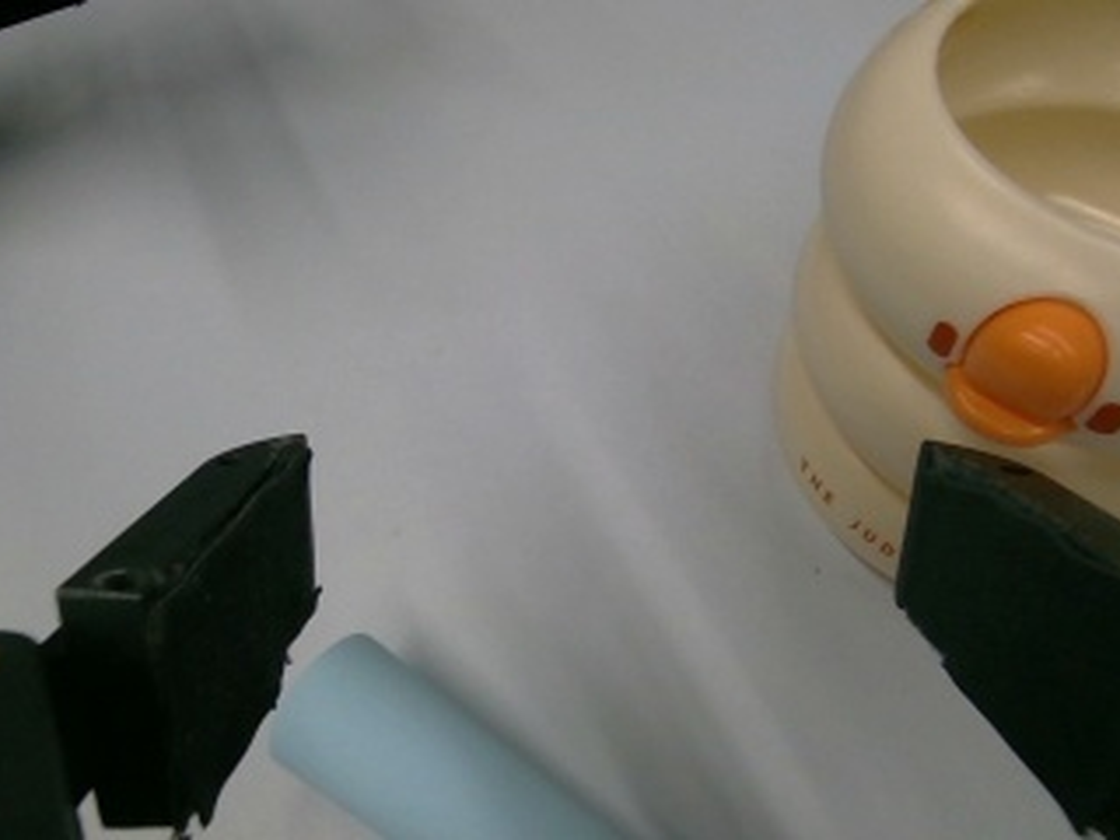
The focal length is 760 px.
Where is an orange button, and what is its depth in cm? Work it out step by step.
Location: (1023, 379)
Edge pixels: (985, 437), (1073, 306)
Size in the image = sqrt((1073 - 985)^2 + (437 - 306)^2) = 158 px
Actual size: about 2.0 cm
Distance = focal length * actual size / size in the image = 760 * 2.0 / 158 = 9.6 cm
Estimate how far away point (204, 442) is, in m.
0.223
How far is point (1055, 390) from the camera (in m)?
0.100
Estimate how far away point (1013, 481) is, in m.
0.085
